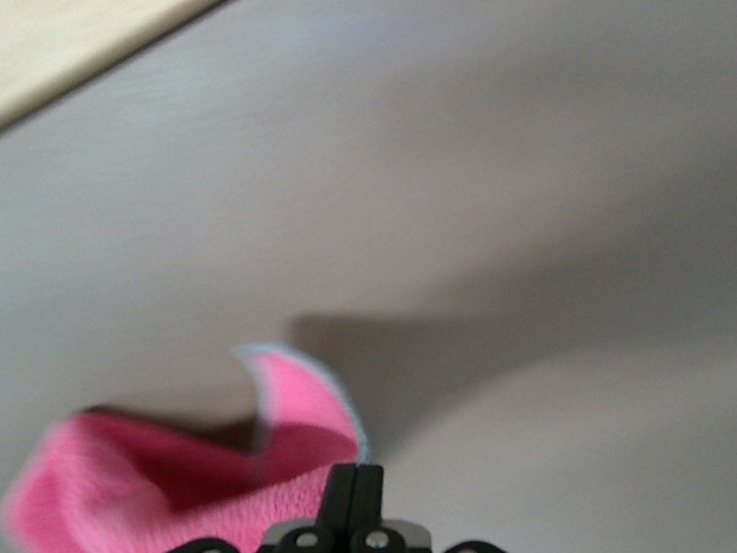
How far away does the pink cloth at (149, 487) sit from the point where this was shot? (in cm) 24.3 cm
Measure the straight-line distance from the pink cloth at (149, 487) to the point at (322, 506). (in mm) 144 mm
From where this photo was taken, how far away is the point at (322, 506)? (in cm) 13.3 cm
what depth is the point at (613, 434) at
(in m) 0.239 m
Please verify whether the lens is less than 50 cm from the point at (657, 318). Yes
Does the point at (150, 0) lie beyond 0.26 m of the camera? No
